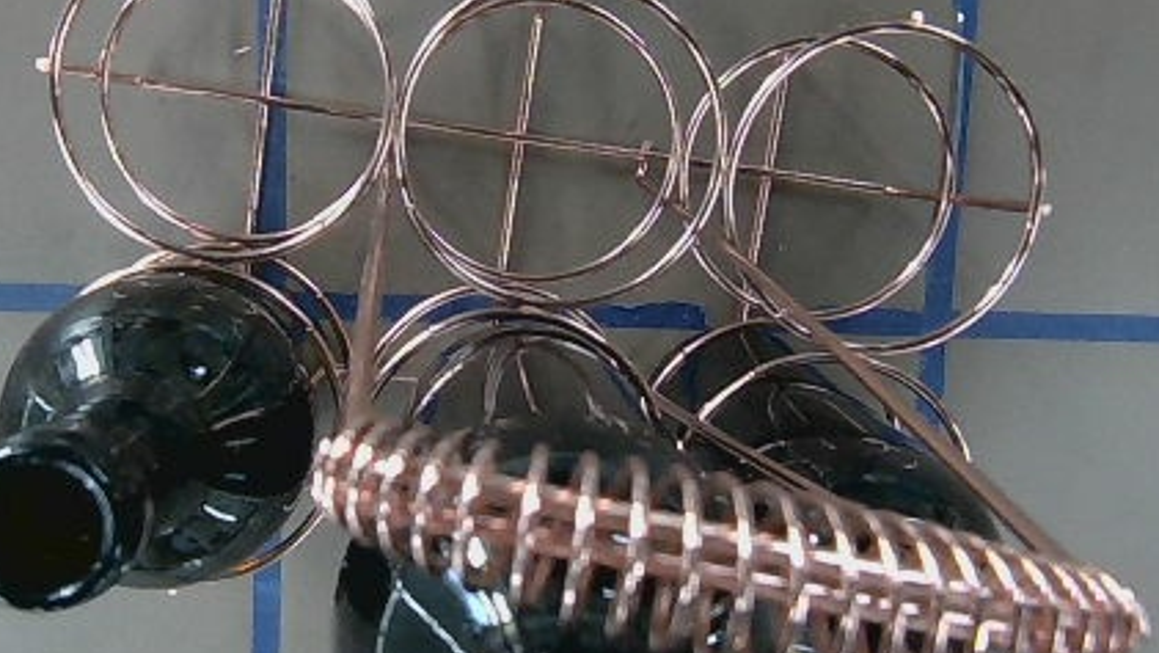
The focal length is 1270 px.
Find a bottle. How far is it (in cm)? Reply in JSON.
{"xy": [150, 455], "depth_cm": 22.1}
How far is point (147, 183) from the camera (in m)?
0.435
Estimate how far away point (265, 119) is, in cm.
43.2
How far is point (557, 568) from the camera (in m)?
0.135
